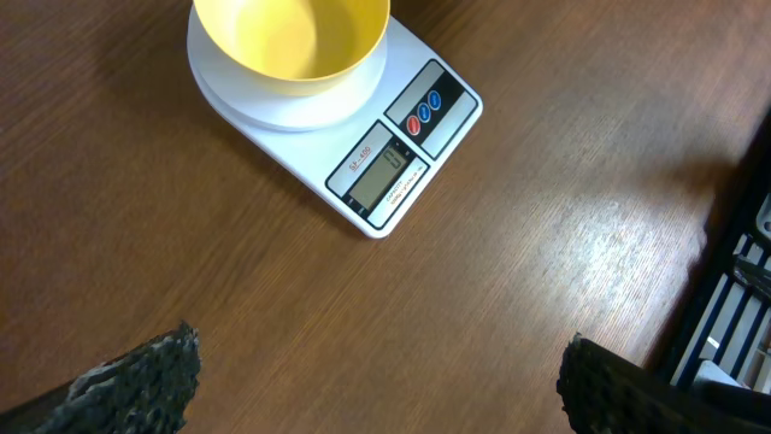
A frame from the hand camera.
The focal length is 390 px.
Q1. Sideways move to line up with the yellow scoop, please.
A1. The off-center distance of the yellow scoop from the gripper centerline is 6.1 centimetres to the left.

Q2. Is the yellow scoop still farther away than 50 centimetres along the line the tool tip is pointing? True or false?
A2. False

Q3. If the gripper moves 14 centimetres in the direction it points, is it still short of the scale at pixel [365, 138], or not? True or false?
A3. True

Q4. If I wanted my jaws lined up with the scale, how far would I slide sideways?
A4. The lateral offset of the scale from the gripper fingertips is 1.5 centimetres to the left.

